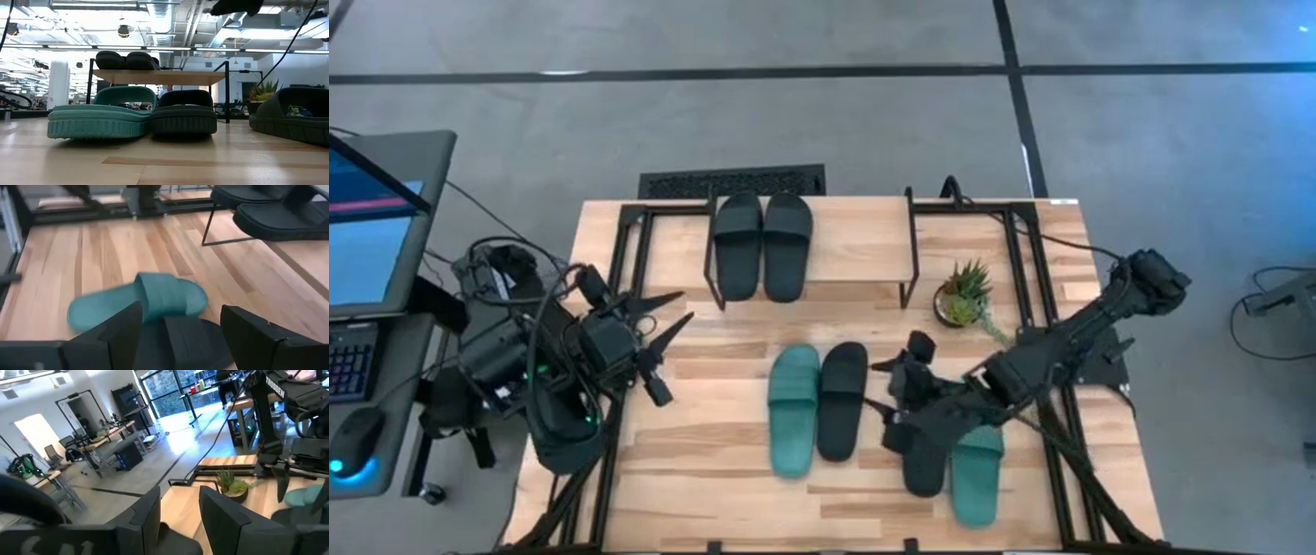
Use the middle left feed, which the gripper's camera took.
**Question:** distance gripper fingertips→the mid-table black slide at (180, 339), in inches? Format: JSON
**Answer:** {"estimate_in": 5.9}

